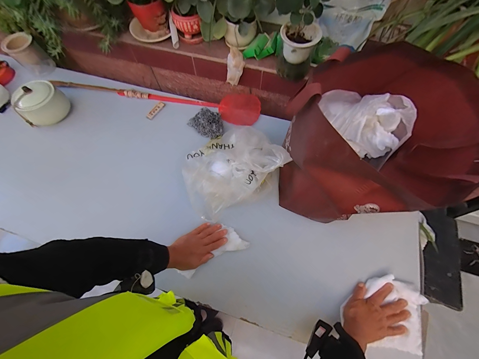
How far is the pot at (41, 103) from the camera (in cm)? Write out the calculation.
Endpoints: (10, 103), (71, 103)
Real size ≈ 20.3 cm
Apparent size = 71 − 10 = 61 px
Focal length ≈ 210 px
Depth = focal length × real size ÷ apparent size = 210 × 20.3 ÷ 61 = 69.9 cm
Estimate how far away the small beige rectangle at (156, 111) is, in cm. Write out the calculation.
Endpoints: (163, 102), (147, 118)
Real size ≈ 8.0 cm
Apparent size = √((163 − 147)² + (118 − 102)²) = 23 px
Depth = focal length × real size ÷ apparent size = 210 × 8.0 ÷ 23 = 73.0 cm
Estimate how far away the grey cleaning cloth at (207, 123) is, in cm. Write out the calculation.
Endpoints: (195, 114), (222, 135)
Real size ≈ 11.2 cm
Apparent size = √((222 − 195)² + (135 − 114)²) = 34 px
Depth = focal length × real size ÷ apparent size = 210 × 11.2 ÷ 34 = 69.2 cm
